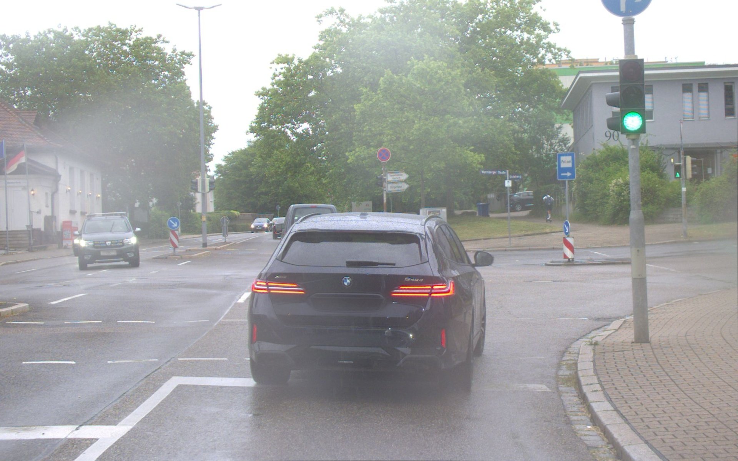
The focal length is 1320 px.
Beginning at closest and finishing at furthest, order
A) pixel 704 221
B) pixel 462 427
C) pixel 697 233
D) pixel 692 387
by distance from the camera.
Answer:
pixel 462 427 < pixel 692 387 < pixel 697 233 < pixel 704 221

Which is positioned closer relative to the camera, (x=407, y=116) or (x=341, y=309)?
(x=341, y=309)

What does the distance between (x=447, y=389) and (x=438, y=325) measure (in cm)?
49

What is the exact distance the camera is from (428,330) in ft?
32.9

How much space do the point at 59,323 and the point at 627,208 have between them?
1926 inches

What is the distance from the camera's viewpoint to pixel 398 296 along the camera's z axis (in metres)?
9.96

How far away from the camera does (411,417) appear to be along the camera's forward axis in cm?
989

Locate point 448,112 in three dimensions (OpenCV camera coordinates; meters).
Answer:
(3.95, -5.40, 63.26)

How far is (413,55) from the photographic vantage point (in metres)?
77.8

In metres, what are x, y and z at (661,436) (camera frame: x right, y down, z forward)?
(1.93, 1.37, 8.61)

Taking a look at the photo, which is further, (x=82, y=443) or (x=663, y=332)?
(x=663, y=332)

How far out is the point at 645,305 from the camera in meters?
21.0

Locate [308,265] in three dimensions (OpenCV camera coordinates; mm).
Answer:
(-445, 304, 10120)

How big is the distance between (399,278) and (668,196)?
54294mm

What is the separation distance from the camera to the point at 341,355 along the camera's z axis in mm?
10082

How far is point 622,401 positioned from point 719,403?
0.73 m

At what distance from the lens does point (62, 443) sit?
8.40 m

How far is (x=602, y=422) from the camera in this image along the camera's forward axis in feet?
32.2

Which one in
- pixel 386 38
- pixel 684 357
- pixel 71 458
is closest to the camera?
pixel 71 458

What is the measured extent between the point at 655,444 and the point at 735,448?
0.54 metres

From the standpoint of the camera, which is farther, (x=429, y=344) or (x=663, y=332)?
(x=663, y=332)

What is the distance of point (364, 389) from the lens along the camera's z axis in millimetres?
10072

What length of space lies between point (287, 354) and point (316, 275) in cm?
65
